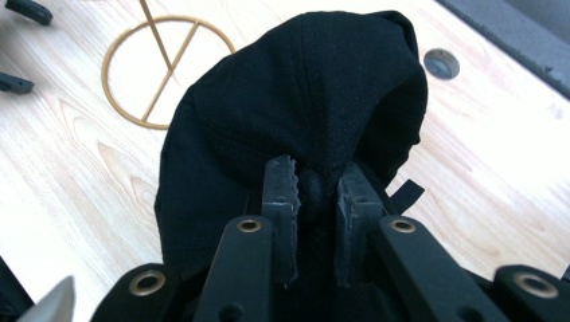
How far from pixel (163, 95) is the black cap at (296, 114) in centimetres?

28.5

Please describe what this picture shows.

The dark jaws of a gripper are holding a piece of black fabric that resembles a cap above a pale surface, with a tan ring crossed by a thin bar lying nearby.

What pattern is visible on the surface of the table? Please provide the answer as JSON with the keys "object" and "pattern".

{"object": "table", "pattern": "wood grain"}

Guess how far pixel (120, 113) is from the lens. Measure in centimetres.

32.6

Depth order question: does the black cap at (296, 114) come after the point at (441, 63) going away from the camera?

no

Estimate, in the real 3D scene, the distance from pixel (164, 38) to the point at (441, 63). Measure in centimetres.

36.2

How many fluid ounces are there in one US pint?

16 US fluid ounces.

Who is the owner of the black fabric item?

The photo cannot show this.

